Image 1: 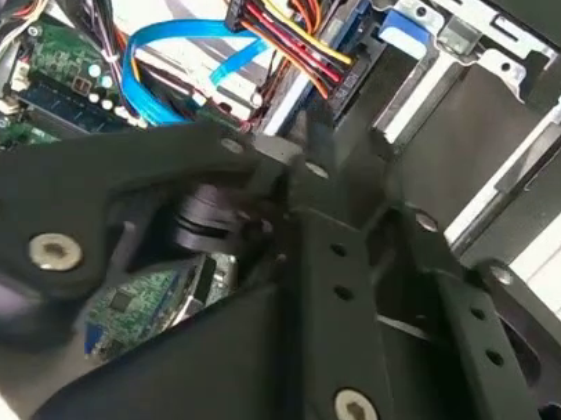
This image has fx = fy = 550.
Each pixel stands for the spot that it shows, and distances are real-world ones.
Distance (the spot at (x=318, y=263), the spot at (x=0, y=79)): 0.351 m
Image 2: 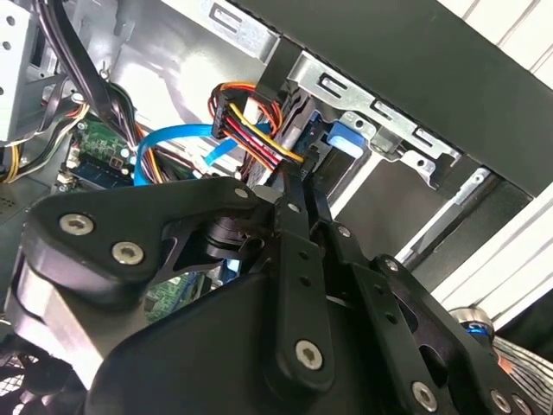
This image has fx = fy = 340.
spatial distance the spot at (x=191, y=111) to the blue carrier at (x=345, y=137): 0.199 m
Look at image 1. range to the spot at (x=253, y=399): 0.069 m
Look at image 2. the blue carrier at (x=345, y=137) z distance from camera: 0.151 m
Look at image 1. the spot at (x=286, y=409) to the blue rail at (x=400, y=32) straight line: 0.142 m
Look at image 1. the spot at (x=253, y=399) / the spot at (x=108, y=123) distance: 0.312 m
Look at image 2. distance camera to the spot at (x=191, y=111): 0.310 m
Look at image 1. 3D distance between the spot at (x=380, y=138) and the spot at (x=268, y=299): 0.082 m
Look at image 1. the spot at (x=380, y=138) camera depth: 0.153 m
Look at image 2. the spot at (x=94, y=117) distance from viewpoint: 0.306 m
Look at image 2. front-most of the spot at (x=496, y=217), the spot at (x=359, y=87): the spot at (x=359, y=87)
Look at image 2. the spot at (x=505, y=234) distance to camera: 0.367 m
